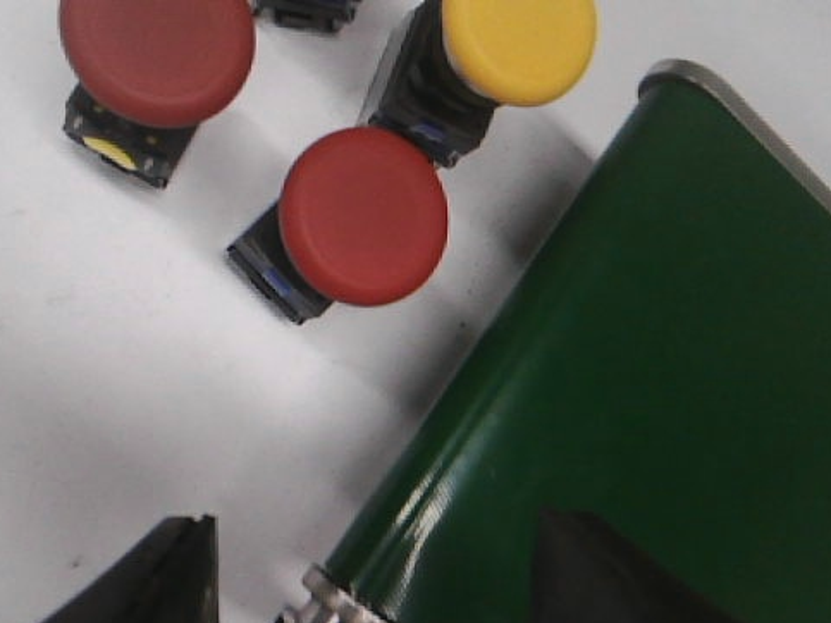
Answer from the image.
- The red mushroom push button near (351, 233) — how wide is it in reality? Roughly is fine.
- Around 37mm
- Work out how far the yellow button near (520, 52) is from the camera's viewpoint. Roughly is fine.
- Around 196mm
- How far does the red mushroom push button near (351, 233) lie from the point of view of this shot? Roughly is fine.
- Around 182mm
